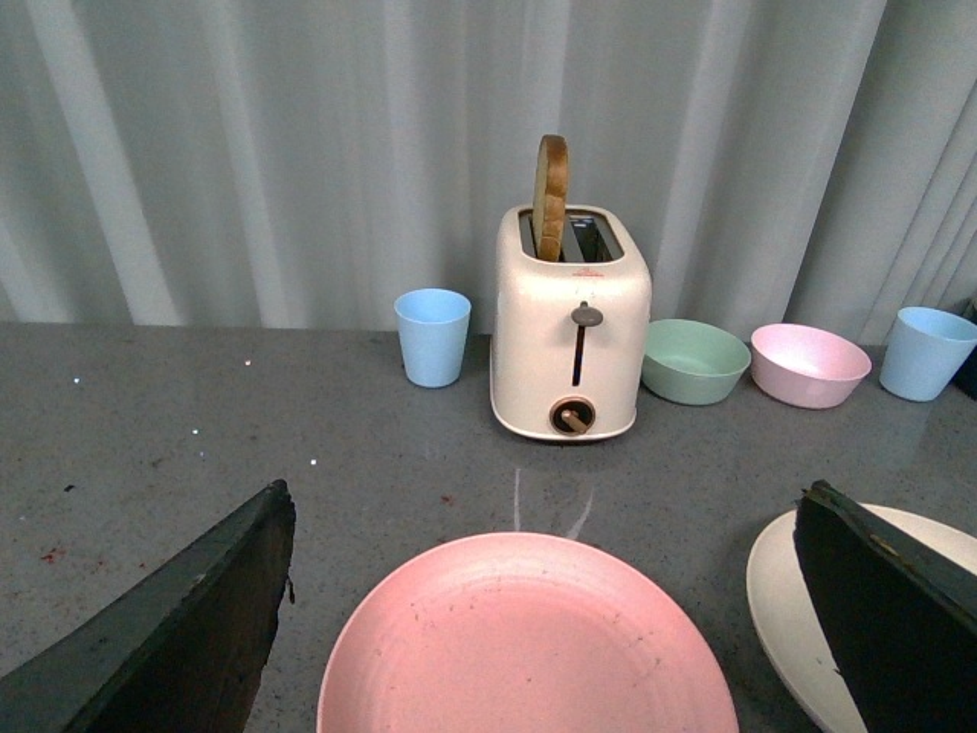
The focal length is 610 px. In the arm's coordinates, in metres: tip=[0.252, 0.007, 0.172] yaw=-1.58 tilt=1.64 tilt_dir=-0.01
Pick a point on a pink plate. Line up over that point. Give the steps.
Pink plate: at (510, 632)
Going straight down, the gripper lands: below the image
Gap right in the image ≈ 0.013 m
Gap up in the image ≈ 0.201 m
Image right, in the arm's axes = (cos(yaw), sin(yaw)) = (cos(-1.58), sin(-1.58)) = (-0.009, -1.000)
Image up, in the arm's axes = (-sin(yaw), cos(yaw)) = (1.000, -0.009)
Move = gap right × image right + gap up × image up = 0.013 × (-0.009, -1.000) + 0.201 × (1.000, -0.009) = (0.201, -0.015) m
Target = tip + move = (0.252, 0.007) + (0.201, -0.015) = (0.453, -0.008) m
Length of the move = √(0.201² + (-0.015)²) = 0.202 m
Already lined up (within 0.02 m)? 0.202 ≥ 0.02, so no
